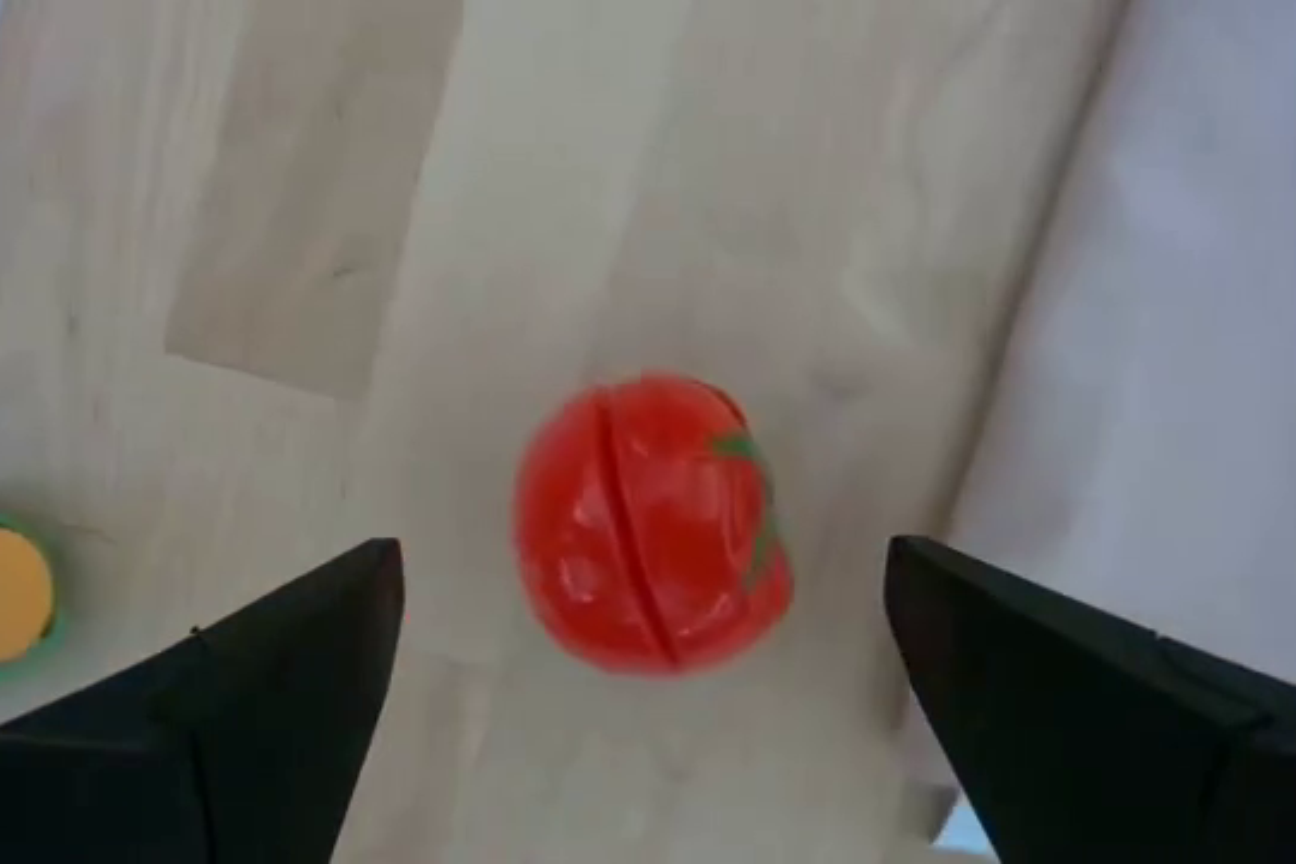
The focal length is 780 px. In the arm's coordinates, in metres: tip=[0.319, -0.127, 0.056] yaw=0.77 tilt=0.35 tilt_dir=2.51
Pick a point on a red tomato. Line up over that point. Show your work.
Red tomato: pixel (654, 553)
Spot straight below the gripper: (641, 550)
Error right in the image ≈ 0.002 m
Error up in the image ≈ -0.001 m
Image right, in the arm's axes = (cos(yaw), sin(yaw)) = (cos(0.77), sin(0.77)) = (0.718, 0.696)
Image up, in the arm's axes = (-sin(yaw), cos(yaw)) = (-0.696, 0.718)
Move = error right × image right + error up × image up = 0.002 × (0.718, 0.696) + (-0.001) × (-0.696, 0.718) = (0.002, 0.001) m
Target = tip + move = (0.319, -0.127) + (0.002, 0.001) = (0.321, -0.126) m
Distance to move = √(0.002² + 0.001²) = 0.002 m
Lined up already (within 0.02 m)? 0.002 < 0.02, so yes
